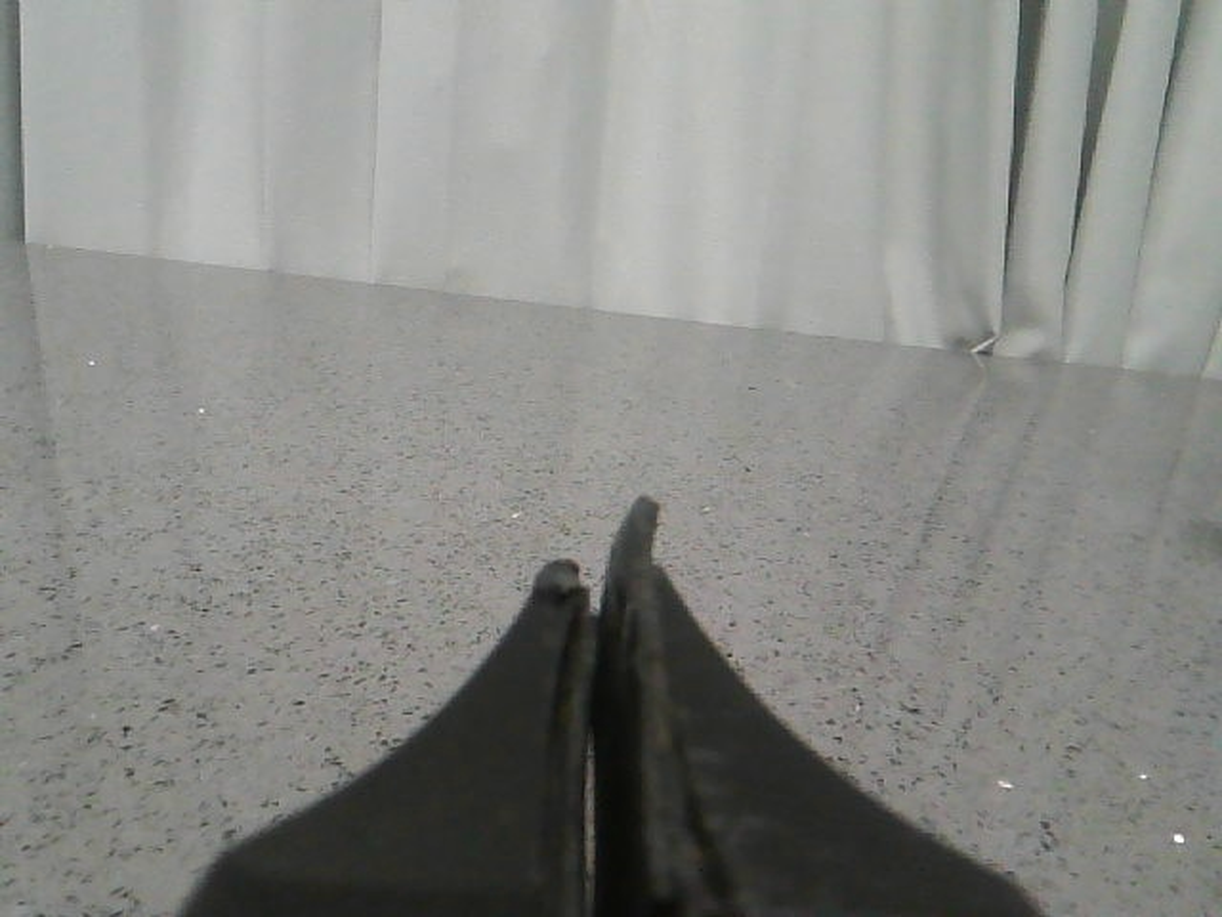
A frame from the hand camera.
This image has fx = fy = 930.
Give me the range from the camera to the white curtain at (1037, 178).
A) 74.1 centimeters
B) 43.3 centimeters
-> A
